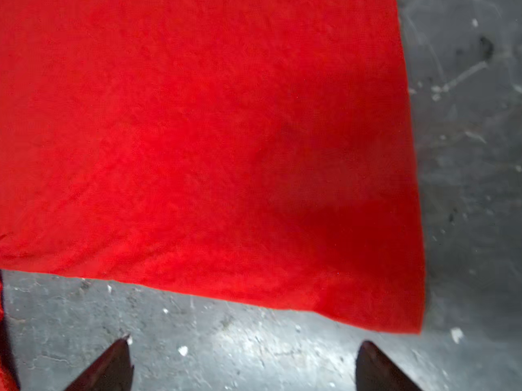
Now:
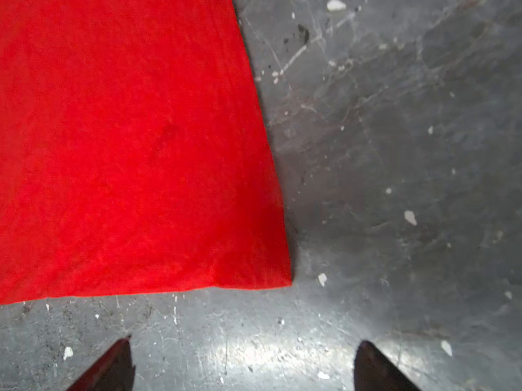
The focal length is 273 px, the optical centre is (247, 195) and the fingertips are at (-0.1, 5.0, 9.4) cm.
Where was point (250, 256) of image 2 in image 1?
[372, 293]
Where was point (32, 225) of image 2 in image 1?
[104, 202]
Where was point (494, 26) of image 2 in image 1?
out of view
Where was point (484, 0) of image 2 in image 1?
out of view
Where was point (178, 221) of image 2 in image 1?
[281, 234]
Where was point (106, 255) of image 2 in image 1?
[187, 251]
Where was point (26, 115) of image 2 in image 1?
[112, 84]
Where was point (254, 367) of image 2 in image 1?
out of view
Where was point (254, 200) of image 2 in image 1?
[385, 232]
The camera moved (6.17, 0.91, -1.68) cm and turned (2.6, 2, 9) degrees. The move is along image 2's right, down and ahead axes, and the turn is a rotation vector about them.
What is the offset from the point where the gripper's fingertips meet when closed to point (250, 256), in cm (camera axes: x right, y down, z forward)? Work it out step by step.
In image 1: (372, 293)
Lens distortion: small
Without the rotation = (372, 293) rotated by (-2.6, -2, -9) degrees = (377, 285)
Shift in x = 377 - 250 = 127 px
Pixels from centre = 377 - 247 = 130 px
Depth = (focal length * move right - pixels from centre * move ahead) / shift = (273 * 6.17 - 130 * (-1.68)) / 127 = (1684.41 - (-218.4)) / 127 = 1902.81 / 127 = 15.0 cm
Right of the camera ~ 0.1 cm
Down from the camera ~ 3.1 cm
From the fingertips = (right, down, depth) - fingertips = (0.1, 3.1, 15.0) - (-0.1, 5.0, 9.4) = (0.2, -1.9, 5.6) cm
If I closed now, would that point be between the fingertips? no
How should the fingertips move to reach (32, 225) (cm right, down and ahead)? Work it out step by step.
In image 1: (104, 202)
Lens distortion: small
Without the rotation = (104, 202) rotated by (-2.6, -2, -9) degrees = (95, 238)
Shift in x = 95 - 32 = 63 px
Pixels from centre = 95 - 247 = -152 px
Depth = (focal length * move right - pixels from centre * move ahead) / shift = (273 * 6.17 - (-152) * (-1.68)) / 63 = (1684.41 - 255.36) / 63 = 1429.05 / 63 = 22.7 cm
Right of the camera ~ -17.9 cm
Down from the camera ~ 2.3 cm
From the fingertips = (right, down, depth) - fingertips = (-17.9, 2.3, 22.7) - (-0.1, 5.0, 9.4) = (-17.8, -2.7, 13.3) cm
If I closed now, would that point be between the fingertips? no
